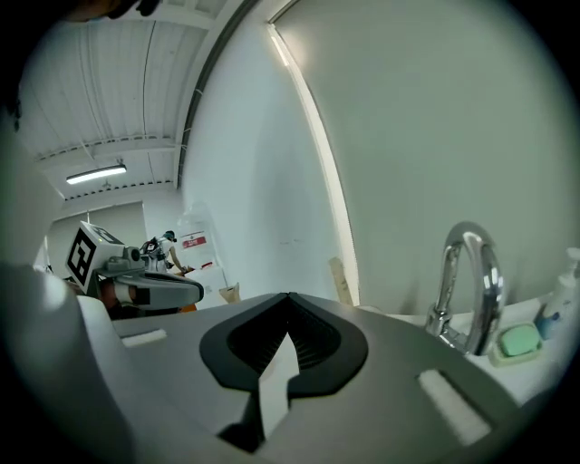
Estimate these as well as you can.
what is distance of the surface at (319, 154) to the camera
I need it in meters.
around 0.406m
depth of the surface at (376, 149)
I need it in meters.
around 0.331m
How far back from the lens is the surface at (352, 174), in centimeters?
around 39.6cm
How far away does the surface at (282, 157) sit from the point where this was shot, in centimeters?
around 37.7cm
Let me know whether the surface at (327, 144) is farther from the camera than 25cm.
yes
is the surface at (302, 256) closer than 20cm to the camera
no
